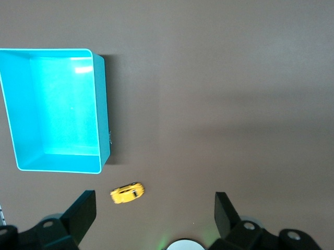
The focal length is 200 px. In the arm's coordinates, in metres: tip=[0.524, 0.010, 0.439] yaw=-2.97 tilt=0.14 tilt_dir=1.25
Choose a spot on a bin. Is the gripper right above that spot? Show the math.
Bin: at (102, 114)
Where the gripper would land: (174, 117)
Offset right in the image ≈ -0.198 m
Offset up in the image ≈ 0.019 m
Image right, in the arm's axes = (cos(yaw), sin(yaw)) = (cos(-2.97), sin(-2.97)) = (-0.985, -0.171)
Image up, in the arm's axes = (-sin(yaw), cos(yaw)) = (0.171, -0.985)
Move = offset right × image right + offset up × image up = -0.198 × (-0.985, -0.171) + 0.019 × (0.171, -0.985) = (0.198, 0.015) m
Target = tip + move = (0.524, 0.010) + (0.198, 0.015) = (0.722, 0.025) m
Distance to move = √(0.198² + 0.015²) = 0.199 m
Lined up (within 0.02 m)? 0.199 ≥ 0.02, so no
